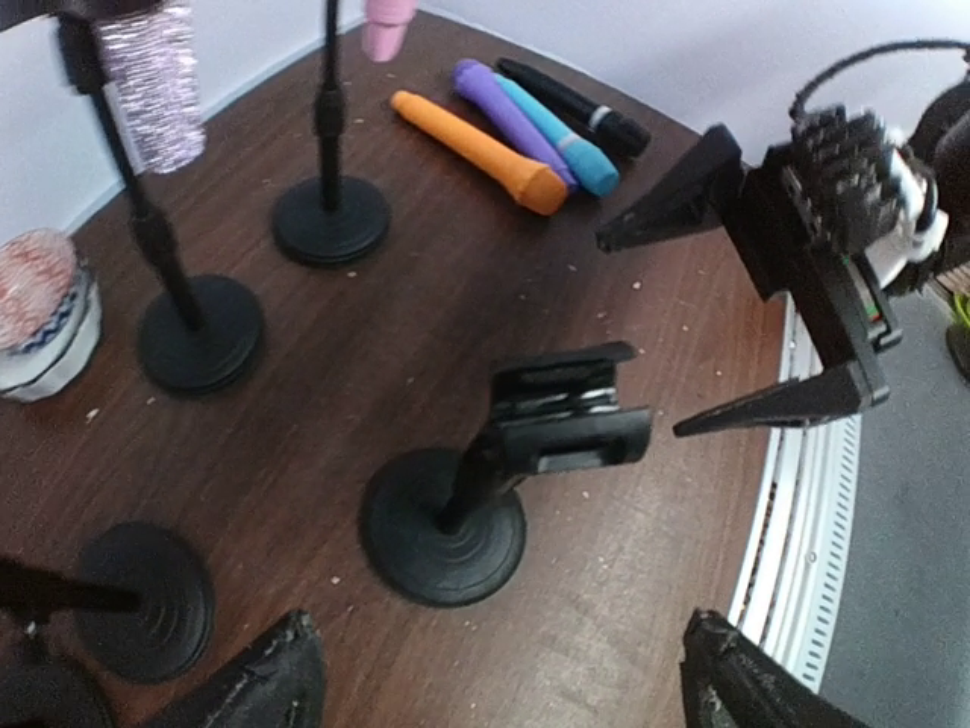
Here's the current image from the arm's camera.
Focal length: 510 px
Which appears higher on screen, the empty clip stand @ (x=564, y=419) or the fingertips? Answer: the empty clip stand @ (x=564, y=419)
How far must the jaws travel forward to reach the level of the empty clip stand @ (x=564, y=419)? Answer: 0.078 metres
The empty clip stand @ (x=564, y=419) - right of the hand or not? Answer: yes
